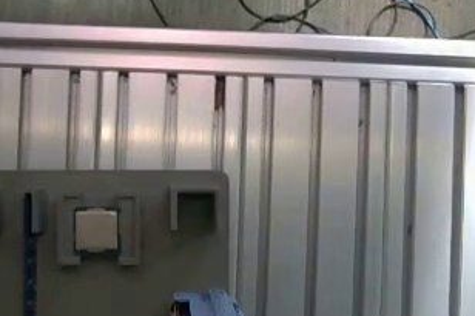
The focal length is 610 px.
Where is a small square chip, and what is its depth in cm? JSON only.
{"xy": [96, 230], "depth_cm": 48.0}
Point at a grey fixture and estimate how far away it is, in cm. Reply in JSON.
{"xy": [154, 282], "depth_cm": 48.9}
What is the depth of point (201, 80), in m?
0.505
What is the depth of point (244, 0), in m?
1.359
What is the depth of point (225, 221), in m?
0.496
